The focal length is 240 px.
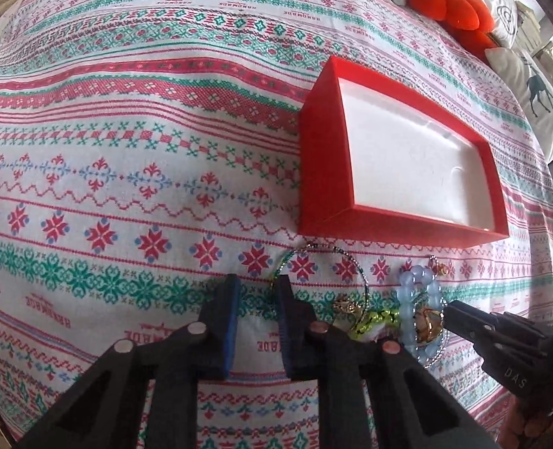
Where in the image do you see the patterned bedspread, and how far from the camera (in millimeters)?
(111,172), 100 millimeters

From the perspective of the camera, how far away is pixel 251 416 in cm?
9.9

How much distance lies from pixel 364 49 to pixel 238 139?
0.193m

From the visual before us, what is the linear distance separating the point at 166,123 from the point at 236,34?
10.9cm

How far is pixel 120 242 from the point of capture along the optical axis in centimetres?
9.9

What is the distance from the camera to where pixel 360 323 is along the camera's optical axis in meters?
0.132

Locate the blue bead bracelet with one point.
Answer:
[422, 289]

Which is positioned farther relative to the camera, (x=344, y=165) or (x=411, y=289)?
(x=411, y=289)

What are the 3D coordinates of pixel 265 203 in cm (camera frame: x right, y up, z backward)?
(-0.6, 1.2, -13.3)

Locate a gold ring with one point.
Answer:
(428, 320)

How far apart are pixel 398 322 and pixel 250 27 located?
0.843ft

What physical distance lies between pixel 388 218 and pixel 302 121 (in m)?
0.091

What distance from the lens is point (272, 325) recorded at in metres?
0.122

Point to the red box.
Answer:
(323, 165)

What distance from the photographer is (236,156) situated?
0.135 meters

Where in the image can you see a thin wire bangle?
[344, 262]

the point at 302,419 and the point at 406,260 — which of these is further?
the point at 406,260

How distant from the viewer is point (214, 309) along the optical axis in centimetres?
8.7

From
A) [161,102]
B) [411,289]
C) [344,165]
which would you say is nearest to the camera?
[344,165]

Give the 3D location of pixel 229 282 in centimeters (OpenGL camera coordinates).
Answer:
(-2.1, -2.6, -10.6)

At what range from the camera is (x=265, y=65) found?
0.501ft

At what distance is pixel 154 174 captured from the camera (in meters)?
0.108
